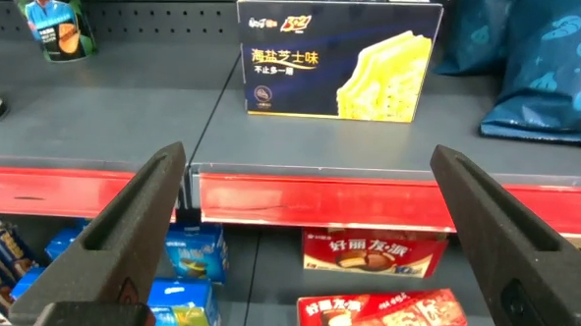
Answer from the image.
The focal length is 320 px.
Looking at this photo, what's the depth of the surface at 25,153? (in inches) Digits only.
10.8
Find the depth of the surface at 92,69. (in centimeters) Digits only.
42.5
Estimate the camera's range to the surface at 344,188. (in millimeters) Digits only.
257
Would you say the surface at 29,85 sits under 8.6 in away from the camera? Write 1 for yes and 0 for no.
0
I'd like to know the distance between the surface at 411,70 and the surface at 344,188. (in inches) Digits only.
4.8
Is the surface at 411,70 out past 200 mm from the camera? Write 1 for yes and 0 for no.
1
